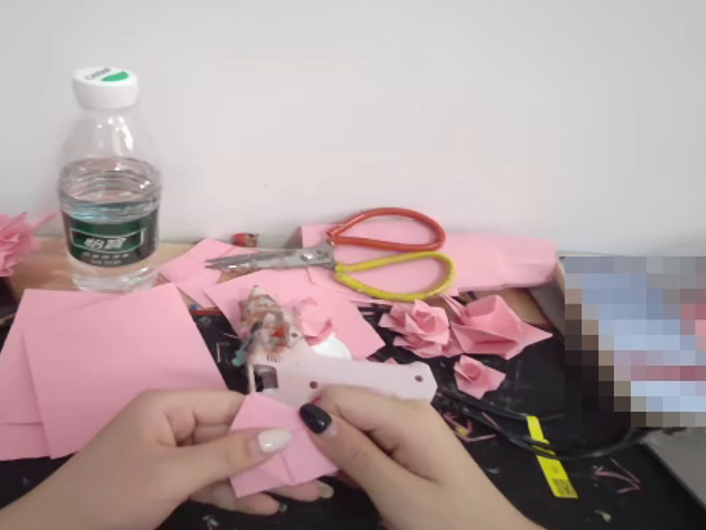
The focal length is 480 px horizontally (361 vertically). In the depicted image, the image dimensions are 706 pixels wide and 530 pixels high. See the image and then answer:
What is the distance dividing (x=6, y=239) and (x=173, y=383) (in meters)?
0.18

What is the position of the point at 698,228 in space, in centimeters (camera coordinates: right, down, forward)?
(33.8, -5.8, 56.5)

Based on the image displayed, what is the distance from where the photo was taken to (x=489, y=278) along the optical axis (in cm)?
45.2

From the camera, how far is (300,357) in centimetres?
32.9

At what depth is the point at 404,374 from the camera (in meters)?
0.34

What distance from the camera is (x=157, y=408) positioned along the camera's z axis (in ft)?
0.78

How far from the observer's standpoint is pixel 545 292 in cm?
47.8

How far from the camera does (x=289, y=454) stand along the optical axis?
253 millimetres

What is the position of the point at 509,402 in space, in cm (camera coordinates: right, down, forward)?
(9.9, 11.7, 38.6)

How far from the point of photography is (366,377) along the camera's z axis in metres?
0.33

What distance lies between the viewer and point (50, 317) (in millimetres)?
304

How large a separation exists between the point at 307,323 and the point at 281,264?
8.1cm

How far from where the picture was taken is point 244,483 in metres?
0.25

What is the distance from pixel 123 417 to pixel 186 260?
198 mm

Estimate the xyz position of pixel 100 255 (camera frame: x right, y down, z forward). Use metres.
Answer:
(-0.164, -0.007, 0.296)
